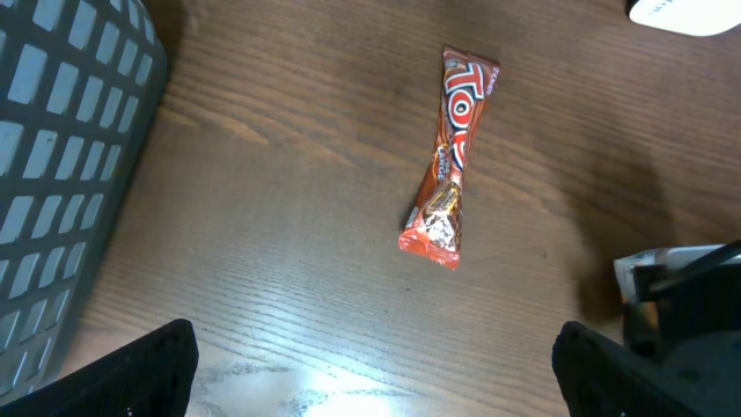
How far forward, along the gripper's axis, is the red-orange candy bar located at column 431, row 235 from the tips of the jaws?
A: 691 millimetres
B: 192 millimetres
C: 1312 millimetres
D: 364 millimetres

B: 192 millimetres

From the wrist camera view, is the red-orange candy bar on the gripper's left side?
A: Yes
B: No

B: No

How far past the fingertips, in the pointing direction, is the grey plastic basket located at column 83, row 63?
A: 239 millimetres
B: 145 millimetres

B: 145 millimetres

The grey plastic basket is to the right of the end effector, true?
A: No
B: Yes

A: No

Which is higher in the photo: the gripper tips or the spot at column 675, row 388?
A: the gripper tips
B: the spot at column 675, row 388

A: the gripper tips

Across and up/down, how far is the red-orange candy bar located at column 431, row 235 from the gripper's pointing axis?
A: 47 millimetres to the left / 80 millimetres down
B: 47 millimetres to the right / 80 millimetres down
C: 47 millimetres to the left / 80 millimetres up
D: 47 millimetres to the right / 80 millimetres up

B: 47 millimetres to the right / 80 millimetres down

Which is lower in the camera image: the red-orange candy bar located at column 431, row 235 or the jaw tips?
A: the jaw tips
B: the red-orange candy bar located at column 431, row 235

A: the jaw tips

